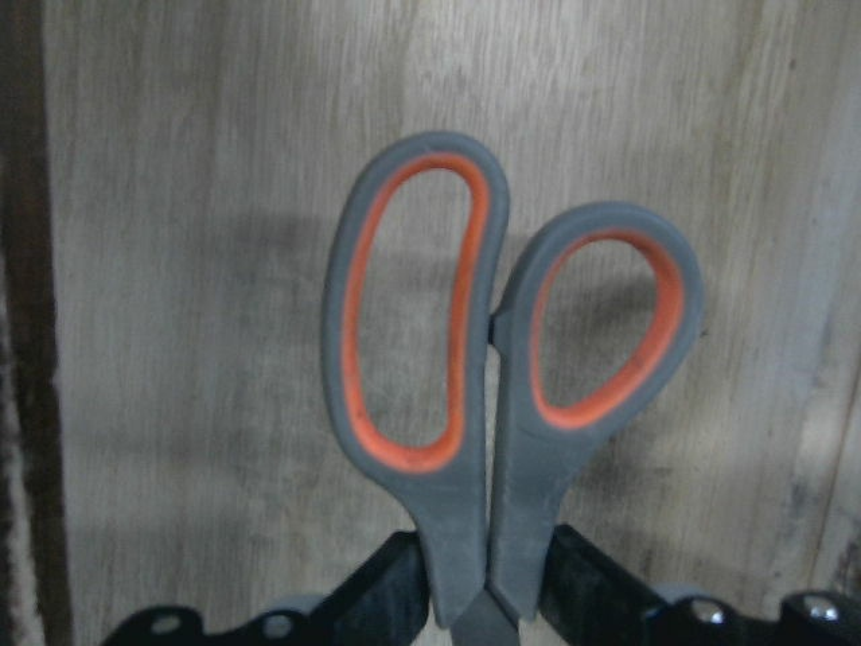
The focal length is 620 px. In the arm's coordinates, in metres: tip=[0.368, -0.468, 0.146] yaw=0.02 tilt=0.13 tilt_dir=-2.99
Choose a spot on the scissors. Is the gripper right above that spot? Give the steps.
Scissors: at (459, 526)
Spot straight below the gripper: (479, 549)
Gap right in the image ≈ -0.003 m
Gap up in the image ≈ 0.016 m
Image right, in the arm's axes = (cos(yaw), sin(yaw)) = (cos(0.02), sin(0.02)) = (1.000, 0.020)
Image up, in the arm's axes = (-sin(yaw), cos(yaw)) = (-0.020, 1.000)
Move = gap right * image right + gap up * image up = -0.003 * (1.000, 0.020) + 0.016 * (-0.020, 1.000) = (-0.003, 0.016) m
Goal = tip + move = (0.368, -0.468) + (-0.003, 0.016) = (0.365, -0.452) m
Distance to move = sqrt((-0.003)^2 + 0.016^2) = 0.016 m
Lined up (within 0.02 m)? 0.016 < 0.02, so yes
